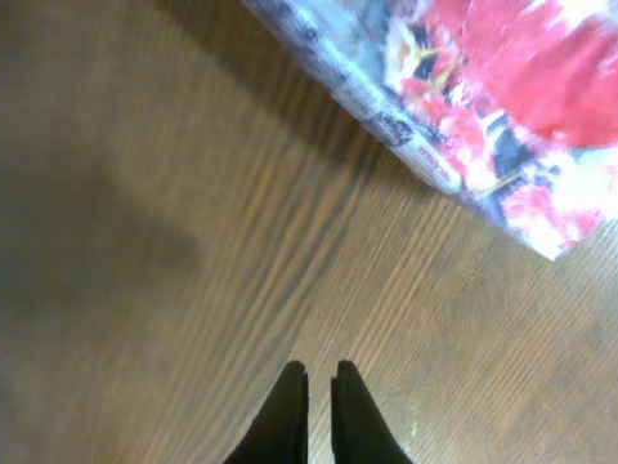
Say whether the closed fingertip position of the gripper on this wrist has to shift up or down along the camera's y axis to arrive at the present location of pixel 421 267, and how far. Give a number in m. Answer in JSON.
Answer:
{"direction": "up", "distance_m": 0.021}

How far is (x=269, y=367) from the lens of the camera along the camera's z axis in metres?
0.177

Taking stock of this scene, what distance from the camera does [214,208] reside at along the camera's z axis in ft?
0.510

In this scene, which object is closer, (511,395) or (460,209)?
(460,209)

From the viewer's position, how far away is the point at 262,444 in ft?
0.199

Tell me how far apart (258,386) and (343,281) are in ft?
0.202

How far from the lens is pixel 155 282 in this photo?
16.7 centimetres

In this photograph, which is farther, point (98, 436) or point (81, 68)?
point (98, 436)

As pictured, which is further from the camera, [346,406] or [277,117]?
[277,117]

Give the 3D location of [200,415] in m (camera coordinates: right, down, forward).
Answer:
(-0.049, 0.083, 0.188)

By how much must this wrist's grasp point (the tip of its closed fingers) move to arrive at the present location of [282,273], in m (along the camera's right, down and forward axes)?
(-0.011, -0.018, 0.068)

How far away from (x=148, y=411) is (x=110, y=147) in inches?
4.65

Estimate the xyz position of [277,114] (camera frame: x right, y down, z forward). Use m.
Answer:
(-0.011, -0.040, 0.143)

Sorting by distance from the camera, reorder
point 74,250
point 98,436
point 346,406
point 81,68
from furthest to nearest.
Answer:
point 98,436
point 74,250
point 81,68
point 346,406

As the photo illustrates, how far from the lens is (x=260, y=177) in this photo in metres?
0.151

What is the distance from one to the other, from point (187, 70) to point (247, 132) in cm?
2.8

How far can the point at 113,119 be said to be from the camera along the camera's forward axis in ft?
0.483

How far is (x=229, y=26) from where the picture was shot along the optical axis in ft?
0.443

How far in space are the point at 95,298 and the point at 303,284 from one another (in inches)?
3.37

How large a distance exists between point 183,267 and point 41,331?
0.072m

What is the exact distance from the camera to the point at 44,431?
0.197m

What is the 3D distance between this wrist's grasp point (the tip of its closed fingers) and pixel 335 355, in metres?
0.081

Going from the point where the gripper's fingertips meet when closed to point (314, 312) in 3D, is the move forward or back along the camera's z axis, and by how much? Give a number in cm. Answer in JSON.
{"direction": "forward", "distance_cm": 7.2}

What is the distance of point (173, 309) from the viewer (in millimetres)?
171

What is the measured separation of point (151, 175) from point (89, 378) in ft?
0.325

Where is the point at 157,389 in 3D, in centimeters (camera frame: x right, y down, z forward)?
(-6.7, 7.0, 18.5)

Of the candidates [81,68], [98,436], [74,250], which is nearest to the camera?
[81,68]
